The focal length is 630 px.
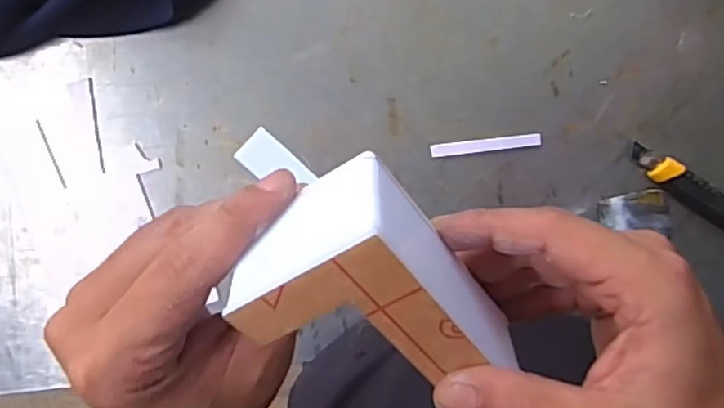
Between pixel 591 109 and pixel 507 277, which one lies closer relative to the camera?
pixel 507 277

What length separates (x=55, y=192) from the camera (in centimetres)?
61.8

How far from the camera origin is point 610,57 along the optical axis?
1.967ft

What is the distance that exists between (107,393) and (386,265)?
0.326 ft

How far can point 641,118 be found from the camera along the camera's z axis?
0.607 m

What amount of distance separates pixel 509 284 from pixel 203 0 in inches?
17.02

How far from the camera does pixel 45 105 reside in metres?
0.608

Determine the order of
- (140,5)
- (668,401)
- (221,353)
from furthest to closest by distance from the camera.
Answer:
(140,5), (221,353), (668,401)

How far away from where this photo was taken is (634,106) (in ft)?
1.987

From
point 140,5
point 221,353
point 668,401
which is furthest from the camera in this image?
point 140,5

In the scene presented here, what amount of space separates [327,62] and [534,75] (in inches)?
7.95

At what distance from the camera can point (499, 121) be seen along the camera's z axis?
0.608m

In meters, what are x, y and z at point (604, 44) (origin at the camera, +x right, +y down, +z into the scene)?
(0.241, -0.158, 0.598)

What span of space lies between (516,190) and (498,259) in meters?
0.386

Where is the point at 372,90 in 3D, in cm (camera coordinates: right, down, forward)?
(1.2, -10.9, 60.2)

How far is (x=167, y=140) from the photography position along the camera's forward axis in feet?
2.013

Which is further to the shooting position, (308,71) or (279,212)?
(308,71)

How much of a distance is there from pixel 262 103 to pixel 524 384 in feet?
1.480

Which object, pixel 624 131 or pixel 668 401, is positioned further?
pixel 624 131

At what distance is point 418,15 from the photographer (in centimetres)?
59.5

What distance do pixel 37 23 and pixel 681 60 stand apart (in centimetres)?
59.5

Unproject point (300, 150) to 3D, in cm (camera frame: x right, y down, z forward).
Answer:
(-5.6, -5.2, 61.2)

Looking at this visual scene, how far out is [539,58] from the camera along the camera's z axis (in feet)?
1.964
